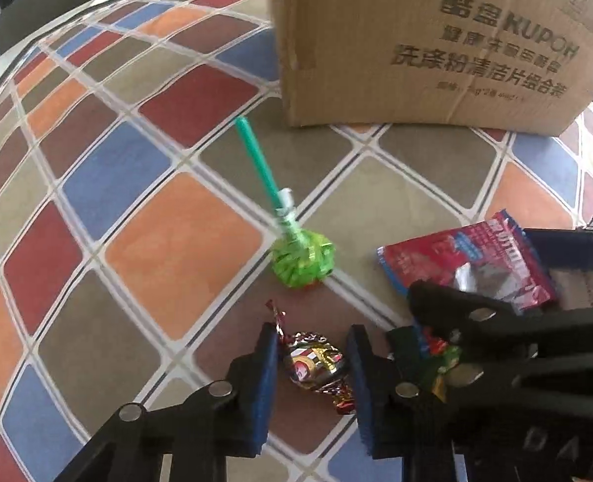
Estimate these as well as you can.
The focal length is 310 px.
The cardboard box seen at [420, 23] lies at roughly 0.100 m from the camera.
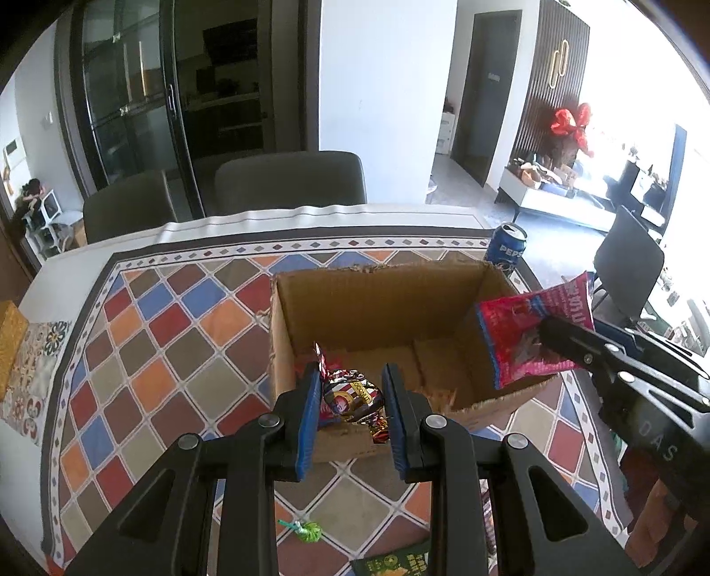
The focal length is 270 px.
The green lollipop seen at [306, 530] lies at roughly 0.194 m from the camera.
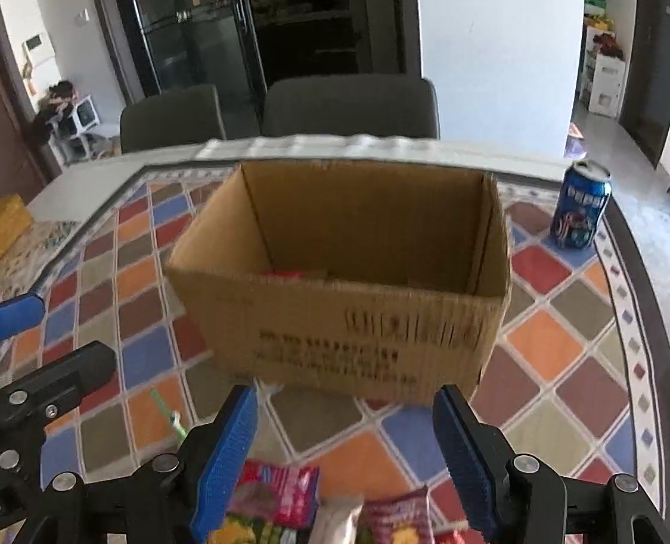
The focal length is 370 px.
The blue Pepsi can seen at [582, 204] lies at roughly 0.354 m from the camera.
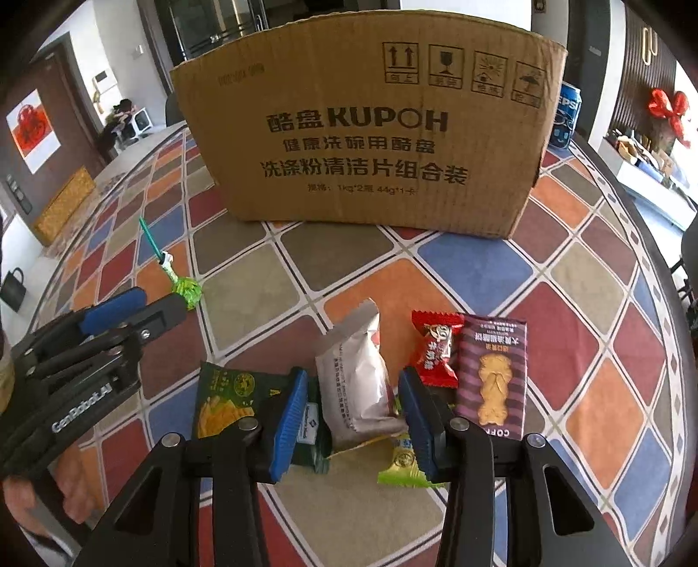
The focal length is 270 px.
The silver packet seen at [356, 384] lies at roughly 0.107 m from the camera.
